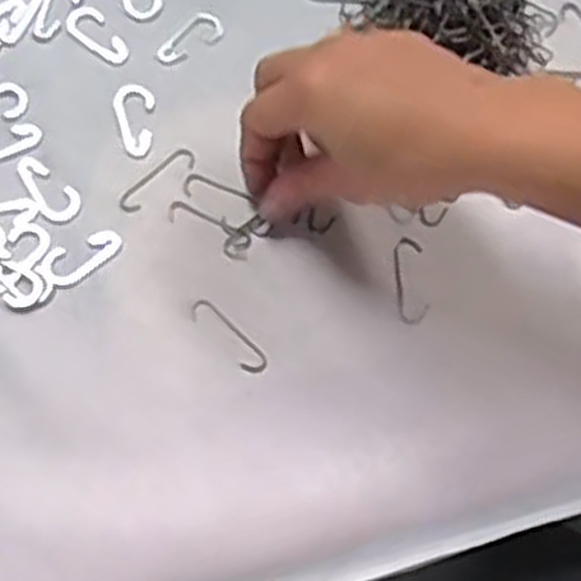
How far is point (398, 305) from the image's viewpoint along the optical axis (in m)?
0.429

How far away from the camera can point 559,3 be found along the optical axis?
500mm

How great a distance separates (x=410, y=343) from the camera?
422mm

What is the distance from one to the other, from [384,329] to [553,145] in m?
0.118

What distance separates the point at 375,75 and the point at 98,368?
0.167 metres

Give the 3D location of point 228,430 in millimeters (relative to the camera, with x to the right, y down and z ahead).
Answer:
(-26, 59, 399)

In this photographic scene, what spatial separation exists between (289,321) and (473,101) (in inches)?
4.98

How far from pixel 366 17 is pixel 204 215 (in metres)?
0.132

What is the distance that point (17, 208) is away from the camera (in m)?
0.440

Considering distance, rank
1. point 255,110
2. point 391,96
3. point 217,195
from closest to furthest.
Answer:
point 391,96, point 255,110, point 217,195

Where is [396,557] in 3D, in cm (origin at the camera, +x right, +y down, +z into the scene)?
(4.5, 11.1, 38.9)

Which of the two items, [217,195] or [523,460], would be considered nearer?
[523,460]

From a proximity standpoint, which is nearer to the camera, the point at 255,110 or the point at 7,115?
the point at 255,110

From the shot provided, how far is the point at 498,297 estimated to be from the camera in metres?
0.429

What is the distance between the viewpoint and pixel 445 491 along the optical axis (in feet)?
1.301

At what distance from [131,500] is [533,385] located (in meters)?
0.180

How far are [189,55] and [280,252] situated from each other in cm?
11.7

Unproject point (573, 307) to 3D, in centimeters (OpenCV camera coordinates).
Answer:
(12.7, 0.8, 42.9)

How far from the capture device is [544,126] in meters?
0.347

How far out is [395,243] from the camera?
442 mm

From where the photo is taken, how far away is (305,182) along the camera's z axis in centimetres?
40.9

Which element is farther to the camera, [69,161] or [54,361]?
[69,161]

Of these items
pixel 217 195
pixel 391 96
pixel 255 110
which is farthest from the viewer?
pixel 217 195
